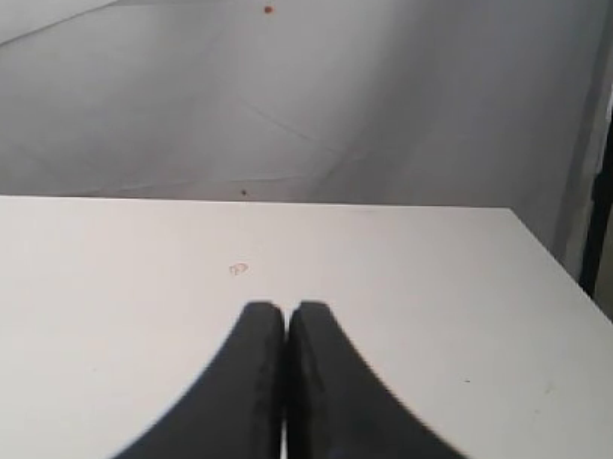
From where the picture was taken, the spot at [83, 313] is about 524 mm away.
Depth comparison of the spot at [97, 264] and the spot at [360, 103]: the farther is the spot at [360, 103].
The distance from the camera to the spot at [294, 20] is 927 mm.
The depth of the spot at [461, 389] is 489 mm.
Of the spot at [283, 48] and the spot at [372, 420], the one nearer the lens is the spot at [372, 420].
